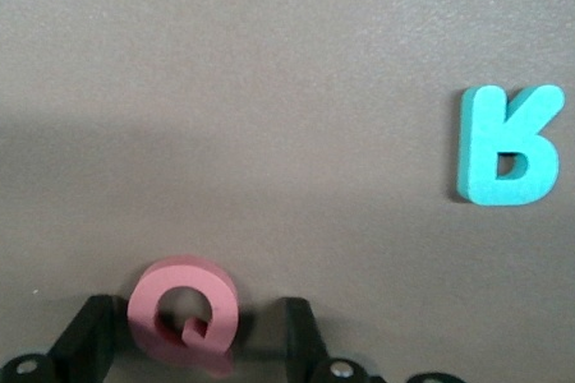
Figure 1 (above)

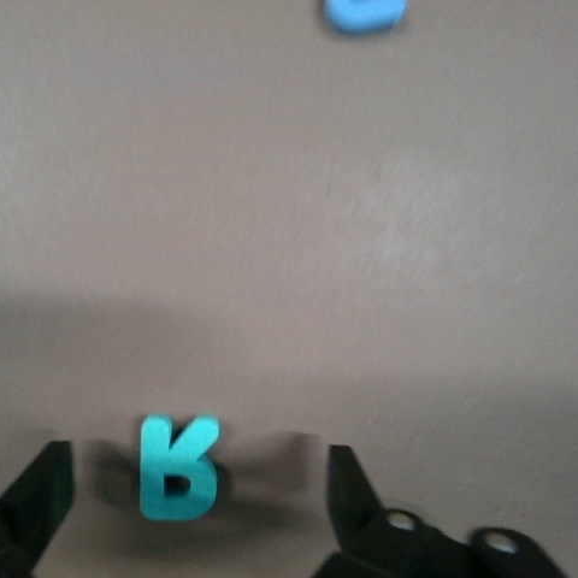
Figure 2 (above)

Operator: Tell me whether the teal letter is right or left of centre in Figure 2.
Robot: Left.
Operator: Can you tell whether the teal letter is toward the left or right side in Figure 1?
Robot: Right.
